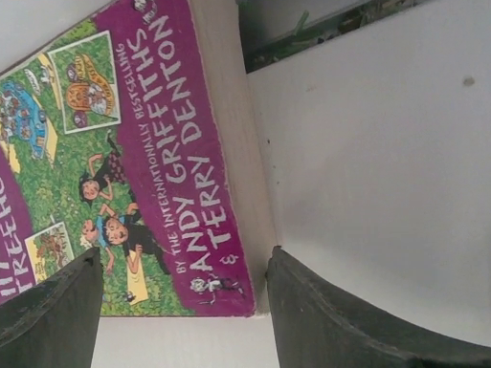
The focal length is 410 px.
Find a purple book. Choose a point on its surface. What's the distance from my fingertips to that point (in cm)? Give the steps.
Where the fingertips would meet: pixel (185, 254), depth ≈ 14.9 cm
Purple book: pixel (83, 140), depth ≈ 18.3 cm
Ahead = object depth - fingertip depth = 18.3 - 14.9 = 3.4 cm
Right of the fingertips ≈ -4.6 cm
Down from the fingertips ≈ -4.7 cm
Straight-line distance = sqrt(ahead^2 + right^2 + down^2) = sqrt(3.4^2 + (-4.6)^2 + (-4.7)^2) = 7.4 cm
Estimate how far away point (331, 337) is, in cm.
8.4
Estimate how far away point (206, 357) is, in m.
0.187
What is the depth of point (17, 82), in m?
0.203
